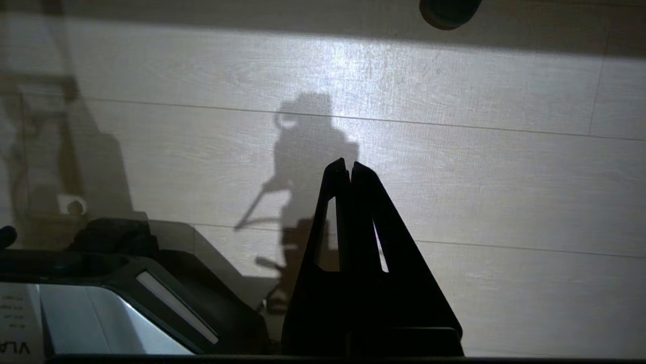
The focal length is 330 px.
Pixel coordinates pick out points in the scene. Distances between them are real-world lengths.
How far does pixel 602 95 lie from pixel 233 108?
1.941 feet

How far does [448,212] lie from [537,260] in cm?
18.2

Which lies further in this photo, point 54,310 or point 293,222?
point 293,222

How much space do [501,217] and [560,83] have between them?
233 mm

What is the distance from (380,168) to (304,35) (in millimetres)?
242

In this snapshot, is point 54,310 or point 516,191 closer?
point 54,310

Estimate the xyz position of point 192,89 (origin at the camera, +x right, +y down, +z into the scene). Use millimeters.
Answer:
(-211, -150, 522)

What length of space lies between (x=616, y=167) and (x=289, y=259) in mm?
568

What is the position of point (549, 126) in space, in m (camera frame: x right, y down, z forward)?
(0.367, -0.091, 0.521)

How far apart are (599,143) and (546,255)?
20.3 centimetres

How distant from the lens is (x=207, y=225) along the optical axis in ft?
1.828

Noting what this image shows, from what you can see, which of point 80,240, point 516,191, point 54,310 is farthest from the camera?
point 516,191

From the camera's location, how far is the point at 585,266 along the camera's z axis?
1.833 ft

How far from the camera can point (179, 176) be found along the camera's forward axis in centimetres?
54.5

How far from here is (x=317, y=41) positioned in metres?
0.507

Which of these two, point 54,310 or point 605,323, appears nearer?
point 54,310

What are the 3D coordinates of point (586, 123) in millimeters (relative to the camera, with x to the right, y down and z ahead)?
(426, -96, 520)

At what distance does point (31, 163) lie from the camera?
1.782ft

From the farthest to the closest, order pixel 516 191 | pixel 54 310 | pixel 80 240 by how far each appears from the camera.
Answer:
pixel 516 191
pixel 80 240
pixel 54 310

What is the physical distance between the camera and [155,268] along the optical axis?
38.1 cm

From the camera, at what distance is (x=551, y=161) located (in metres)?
0.530

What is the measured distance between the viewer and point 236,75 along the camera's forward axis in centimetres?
51.7

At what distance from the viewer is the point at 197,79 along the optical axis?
1.703ft
